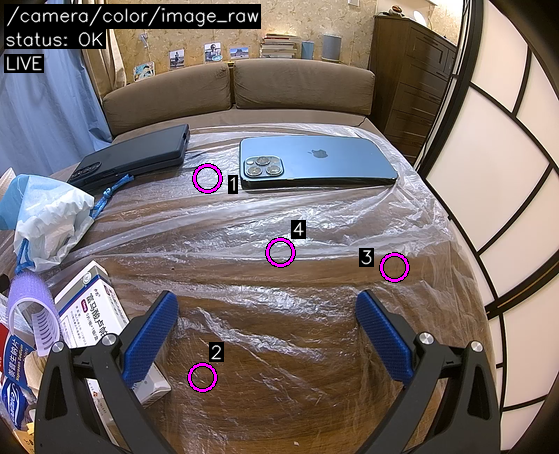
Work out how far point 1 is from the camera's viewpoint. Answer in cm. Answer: The camera is 15.9 cm from point 1.
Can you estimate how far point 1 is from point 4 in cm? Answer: roughly 8.5 cm
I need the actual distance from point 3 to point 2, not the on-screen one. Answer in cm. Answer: Approximately 12.7 cm.
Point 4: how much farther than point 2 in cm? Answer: My estimate is 3.9 cm.
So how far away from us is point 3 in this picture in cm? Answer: 11.9 cm or so.
